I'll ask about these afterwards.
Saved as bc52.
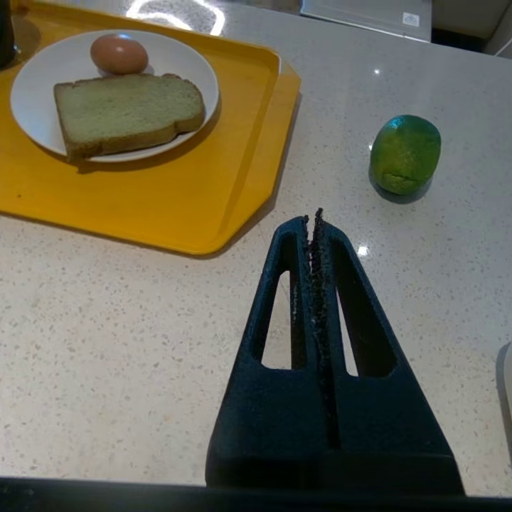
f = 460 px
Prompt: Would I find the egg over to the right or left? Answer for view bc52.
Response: Left

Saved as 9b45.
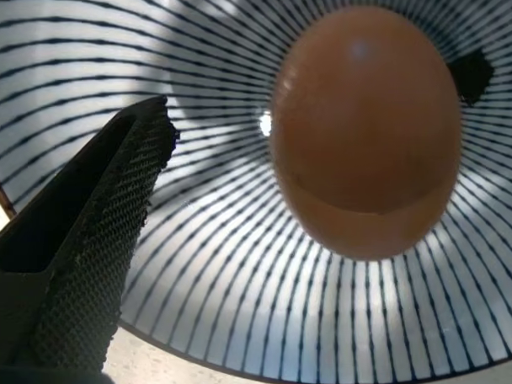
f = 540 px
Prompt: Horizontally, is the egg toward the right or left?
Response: Right

